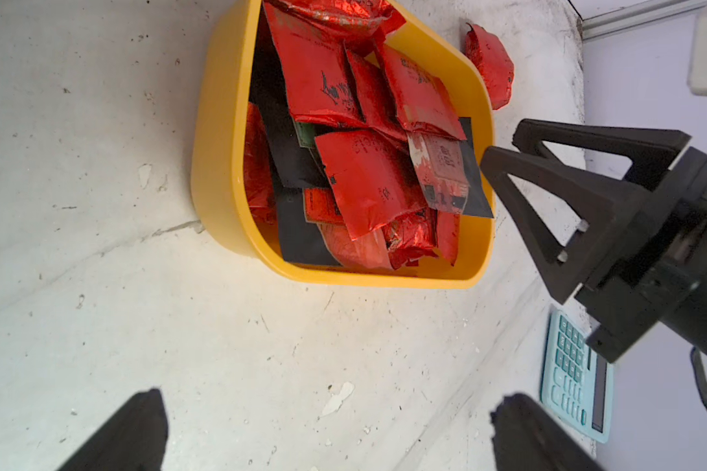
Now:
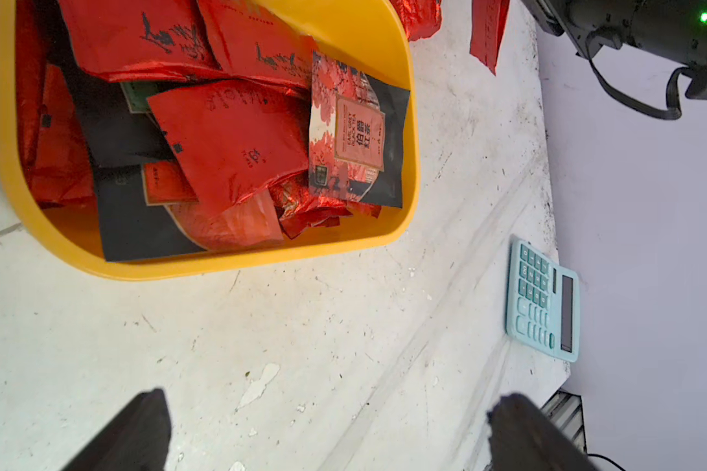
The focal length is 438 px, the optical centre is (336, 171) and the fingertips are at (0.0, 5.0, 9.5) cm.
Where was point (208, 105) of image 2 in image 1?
[354, 148]
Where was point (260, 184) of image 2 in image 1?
[390, 218]
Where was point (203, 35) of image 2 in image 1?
[354, 93]
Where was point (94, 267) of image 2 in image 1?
[276, 263]
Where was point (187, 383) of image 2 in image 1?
[286, 383]
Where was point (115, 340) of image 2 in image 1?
[241, 333]
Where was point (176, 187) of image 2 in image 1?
[324, 210]
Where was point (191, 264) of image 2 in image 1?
[327, 275]
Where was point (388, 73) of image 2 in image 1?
[473, 137]
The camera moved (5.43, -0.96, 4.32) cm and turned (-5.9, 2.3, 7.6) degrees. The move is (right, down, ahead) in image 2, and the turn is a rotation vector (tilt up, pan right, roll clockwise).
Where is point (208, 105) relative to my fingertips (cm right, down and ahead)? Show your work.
Same point in image 1: (354, 148)
Lens distortion: small
Without the rotation = (354, 148) rotated by (5.9, -2.3, -7.6) degrees = (330, 101)
Parallax in x = 330 - 208 = 122 px
Pixels from centre = 330 - 336 = -6 px
Depth = (focal length * move right - pixels from centre * move ahead) / parallax = (438 * 5.43 - (-6) * 4.32) / 122 = (2378.34 - (-25.92)) / 122 = 2404.26 / 122 = 19.7 cm
Right of the camera: about -5.8 cm
Down from the camera: about -2.8 cm
Offset = (right, down, depth) - fingertips = (-5.8, -2.8, 19.7) - (0.0, 5.0, 9.5) = (-5.8, -7.8, 10.2) cm
Is that point where the fingertips would close? no
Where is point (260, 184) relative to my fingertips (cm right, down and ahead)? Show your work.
Same point in image 1: (390, 218)
Lens distortion: small
Without the rotation = (390, 218) rotated by (5.9, -2.3, -7.6) degrees = (375, 166)
Parallax in x = 375 - 260 = 115 px
Pixels from centre = 375 - 336 = 39 px
Depth = (focal length * move right - pixels from centre * move ahead) / parallax = (438 * 5.43 - 39 * 4.32) / 115 = (2378.34 - 168.48) / 115 = 2209.86 / 115 = 19.2 cm
Right of the camera = (x - centre x) * depth / focal length = (260 - 336) * 19.2 / 438 = -3.3 cm
Down from the camera = (y - centre y) * depth / focal length = (184 - 171) * 19.2 / 438 = 0.6 cm
Offset = (right, down, depth) - fingertips = (-3.3, 0.6, 19.2) - (0.0, 5.0, 9.5) = (-3.3, -4.4, 9.7) cm
Is that point where the fingertips would close? no
